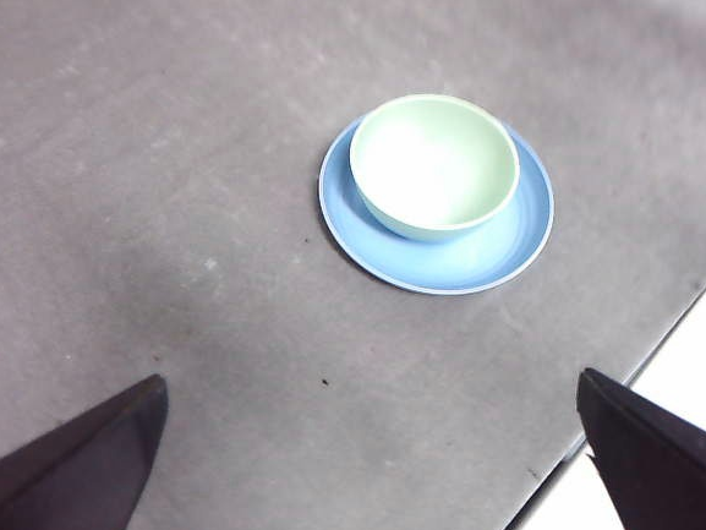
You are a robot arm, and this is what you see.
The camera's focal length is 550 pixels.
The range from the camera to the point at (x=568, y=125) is 53.9 cm.
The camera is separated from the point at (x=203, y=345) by 42.1 cm.
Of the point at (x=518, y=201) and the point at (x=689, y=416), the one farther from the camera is the point at (x=518, y=201).
